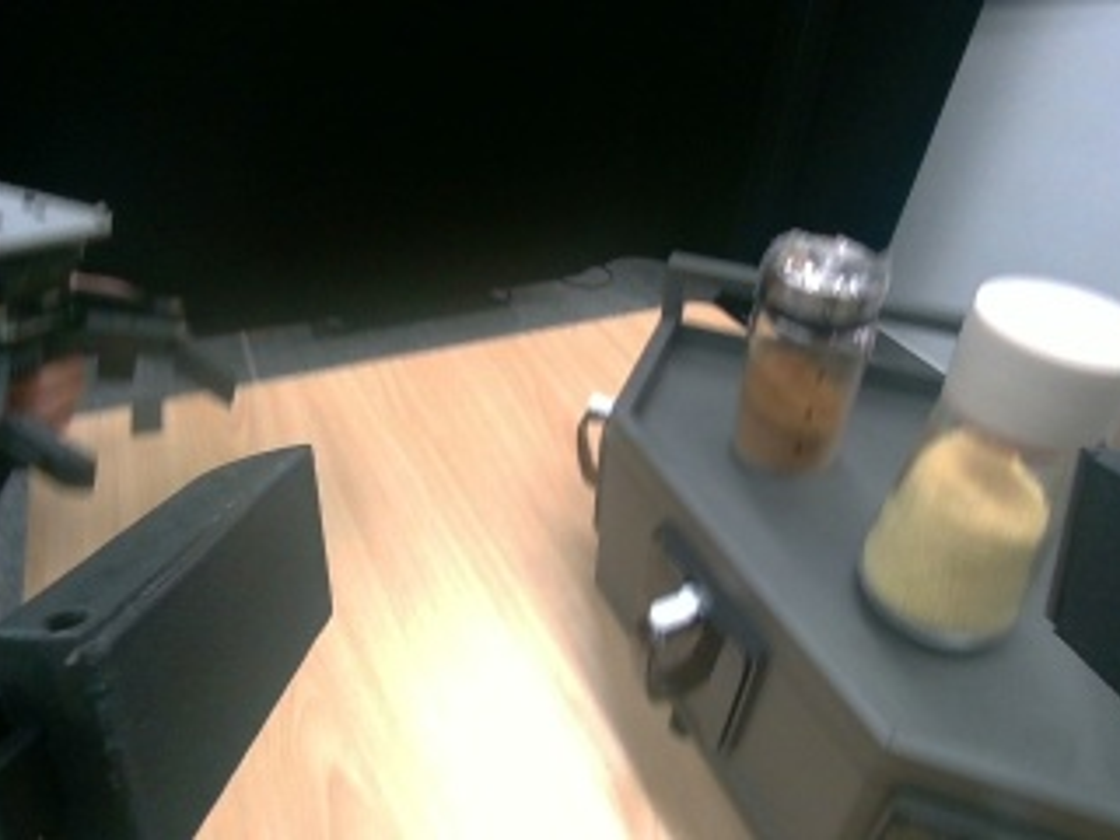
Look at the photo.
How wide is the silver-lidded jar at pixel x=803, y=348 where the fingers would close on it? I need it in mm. around 65 mm
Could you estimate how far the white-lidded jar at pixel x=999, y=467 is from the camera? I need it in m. around 0.317 m
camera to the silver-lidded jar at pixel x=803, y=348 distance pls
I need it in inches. around 16.1 in
